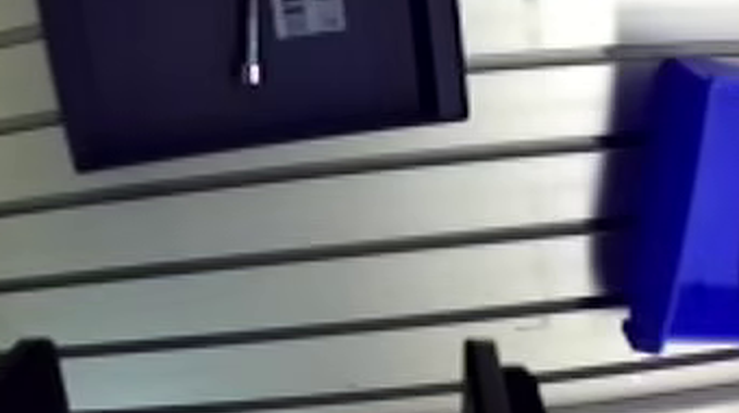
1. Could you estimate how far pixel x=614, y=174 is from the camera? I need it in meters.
0.458 meters
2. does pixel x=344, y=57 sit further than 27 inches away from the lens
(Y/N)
N
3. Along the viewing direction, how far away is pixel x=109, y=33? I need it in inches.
16.7 inches
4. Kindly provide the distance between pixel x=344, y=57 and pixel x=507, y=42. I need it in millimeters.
86 millimeters
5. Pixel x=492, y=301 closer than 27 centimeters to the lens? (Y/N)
N
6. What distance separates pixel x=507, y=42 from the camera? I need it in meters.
0.430 meters
